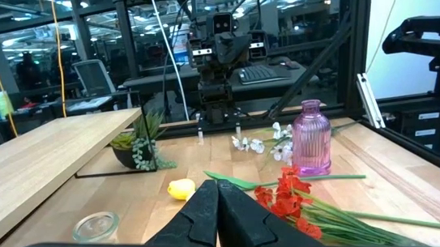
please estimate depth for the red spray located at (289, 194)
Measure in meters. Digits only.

0.356

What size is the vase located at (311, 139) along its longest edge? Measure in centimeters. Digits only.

12.9

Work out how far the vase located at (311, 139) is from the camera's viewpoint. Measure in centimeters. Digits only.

43.8

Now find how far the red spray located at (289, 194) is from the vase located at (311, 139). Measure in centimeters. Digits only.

13.3

